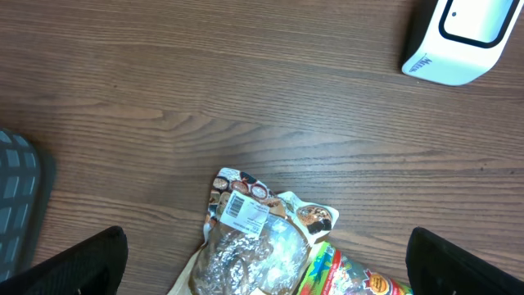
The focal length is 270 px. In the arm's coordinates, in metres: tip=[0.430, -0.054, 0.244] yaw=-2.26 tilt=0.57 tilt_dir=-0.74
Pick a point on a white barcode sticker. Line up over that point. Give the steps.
White barcode sticker: at (246, 211)
Going straight down, the gripper lands at: (256, 197)
Error right in the image ≈ -0.011 m
Error up in the image ≈ -0.016 m
Image right, in the arm's axes = (cos(yaw), sin(yaw)) = (cos(-2.26), sin(-2.26)) = (-0.636, -0.772)
Image up, in the arm's axes = (-sin(yaw), cos(yaw)) = (0.772, -0.636)
Move = error right × image right + error up × image up = -0.011 × (-0.636, -0.772) + (-0.016) × (0.772, -0.636) = (-0.005, 0.019) m
New position = tip + move = (0.430, -0.054) + (-0.005, 0.019) = (0.425, -0.035) m
Distance to move = √((-0.005)² + 0.019²) = 0.01965 m
Lined up before the move (within 0.02 m)? 0.01965 < 0.02, so yes
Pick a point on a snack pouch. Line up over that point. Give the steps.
Snack pouch: at (270, 251)
Going straight down, the gripper lands at: (256, 197)
Error right in the image ≈ 0.016 m
Error up in the image ≈ -0.061 m
Image right, in the arm's axes = (cos(yaw), sin(yaw)) = (cos(-2.26), sin(-2.26)) = (-0.636, -0.772)
Image up, in the arm's axes = (-sin(yaw), cos(yaw)) = (0.772, -0.636)
Move = error right × image right + error up × image up = 0.016 × (-0.636, -0.772) + (-0.061) × (0.772, -0.636) = (-0.057, 0.026) m
New position = tip + move = (0.430, -0.054) + (-0.057, 0.026) = (0.373, -0.028) m
Distance to move = √((-0.057)² + 0.026²) = 0.063 m
Lined up before the move (within 0.02 m)? 0.063 ≥ 0.02, so no
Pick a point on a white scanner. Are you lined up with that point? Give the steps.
White scanner: at (458, 41)
Going straight down, the gripper lands at: (256, 197)
Error right in the image ≈ 0.225 m
Error up in the image ≈ 0.177 m
Image right, in the arm's axes = (cos(yaw), sin(yaw)) = (cos(-2.26), sin(-2.26)) = (-0.636, -0.772)
Image up, in the arm's axes = (-sin(yaw), cos(yaw)) = (0.772, -0.636)
Move = error right × image right + error up × image up = 0.225 × (-0.636, -0.772) + 0.177 × (0.772, -0.636) = (-0.006, -0.286) m
New position = tip + move = (0.430, -0.054) + (-0.006, -0.286) = (0.424, -0.340) m
Distance to move = √((-0.006)² + (-0.286)²) = 0.286 m
Lined up (within 0.02 m)? 0.286 ≥ 0.02, so no
